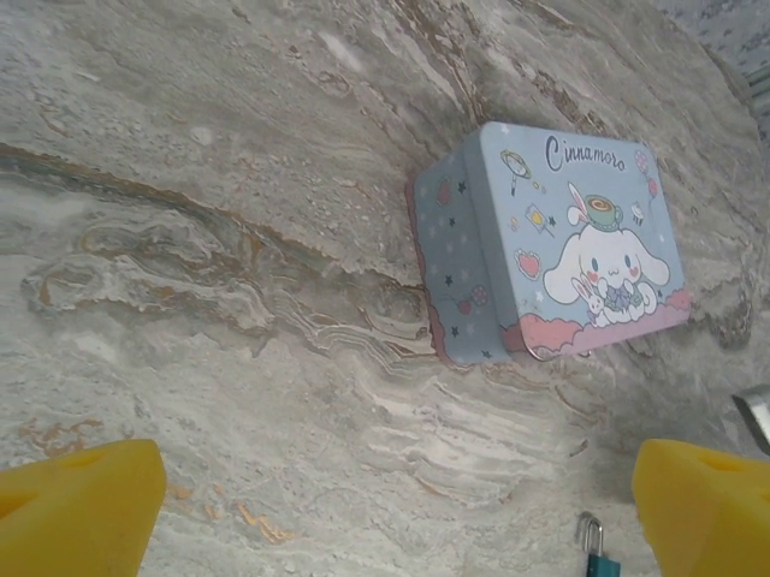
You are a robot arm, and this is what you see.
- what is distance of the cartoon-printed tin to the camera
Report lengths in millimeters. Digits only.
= 252
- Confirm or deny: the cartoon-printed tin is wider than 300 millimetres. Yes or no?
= No.
